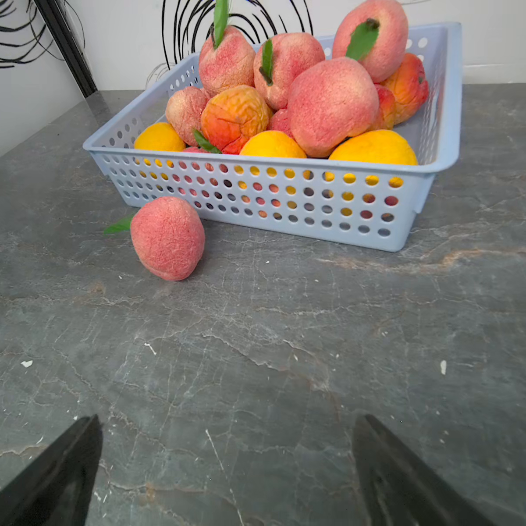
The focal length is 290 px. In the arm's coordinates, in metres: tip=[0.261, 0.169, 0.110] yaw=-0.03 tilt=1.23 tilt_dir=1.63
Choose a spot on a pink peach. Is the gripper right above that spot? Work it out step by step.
Pink peach: at (225, 64)
Spot straight below the gripper: (272, 486)
Error right in the picture ≈ -0.003 m
Error up in the picture ≈ 0.349 m
Picture right, in the arm's axes = (cos(yaw), sin(yaw)) = (cos(-0.03), sin(-0.03)) = (1.000, -0.030)
Picture up, in the arm's axes = (-sin(yaw), cos(yaw)) = (0.030, 1.000)
Move = error right * picture right + error up * picture up = -0.003 * (1.000, -0.030) + 0.349 * (0.030, 1.000) = (0.007, 0.349) m
New position = tip + move = (0.261, 0.169) + (0.007, 0.349) = (0.268, 0.518) m
Length of the move = sqrt(0.007^2 + 0.349^2) = 0.349 m
Lined up (within 0.02 m)? 0.349 >= 0.02, so no
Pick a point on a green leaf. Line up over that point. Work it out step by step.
Green leaf: at (363, 39)
Spot straight below the gripper: (272, 486)
Error right in the picture ≈ 0.124 m
Error up in the picture ≈ 0.284 m
Picture right, in the arm's axes = (cos(yaw), sin(yaw)) = (cos(-0.03), sin(-0.03)) = (1.000, -0.030)
Picture up, in the arm's axes = (-sin(yaw), cos(yaw)) = (0.030, 1.000)
Move = error right * picture right + error up * picture up = 0.124 * (1.000, -0.030) + 0.284 * (0.030, 1.000) = (0.133, 0.280) m
New position = tip + move = (0.261, 0.169) + (0.133, 0.280) = (0.394, 0.449) m
Length of the move = sqrt(0.133^2 + 0.280^2) = 0.310 m
Already lined up (within 0.02 m)? 0.310 >= 0.02, so no
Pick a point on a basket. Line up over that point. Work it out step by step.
Basket: at (354, 203)
Spot straight below the gripper: (272, 486)
Error right in the picture ≈ 0.084 m
Error up in the picture ≈ 0.156 m
Picture right, in the arm's axes = (cos(yaw), sin(yaw)) = (cos(-0.03), sin(-0.03)) = (1.000, -0.030)
Picture up, in the arm's axes = (-sin(yaw), cos(yaw)) = (0.030, 1.000)
Move = error right * picture right + error up * picture up = 0.084 * (1.000, -0.030) + 0.156 * (0.030, 1.000) = (0.089, 0.153) m
New position = tip + move = (0.261, 0.169) + (0.089, 0.153) = (0.350, 0.322) m
Length of the move = sqrt(0.089^2 + 0.153^2) = 0.177 m
Already lined up (within 0.02 m)? 0.177 >= 0.02, so no
